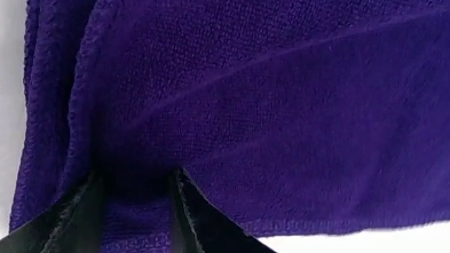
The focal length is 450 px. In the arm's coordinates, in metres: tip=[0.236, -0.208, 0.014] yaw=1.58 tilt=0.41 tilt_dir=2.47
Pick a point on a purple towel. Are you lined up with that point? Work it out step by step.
Purple towel: pixel (274, 8)
Where the gripper would land: (135, 170)
Offset right in the picture ~ 0.045 m
Offset up in the picture ~ 0.052 m
Picture right, in the arm's axes = (cos(yaw), sin(yaw)) = (cos(1.58), sin(1.58)) = (-0.009, 1.000)
Picture up, in the arm's axes = (-sin(yaw), cos(yaw)) = (-1.000, -0.009)
Move = offset right * picture right + offset up * picture up = 0.045 * (-0.009, 1.000) + 0.052 * (-1.000, -0.009) = (-0.052, 0.045) m
New position = tip + move = (0.236, -0.208) + (-0.052, 0.045) = (0.184, -0.163) m
Length of the move = sqrt((-0.052)**2 + 0.045**2) = 0.069 m
Lined up (within 0.02 m)? 0.069 >= 0.02, so no
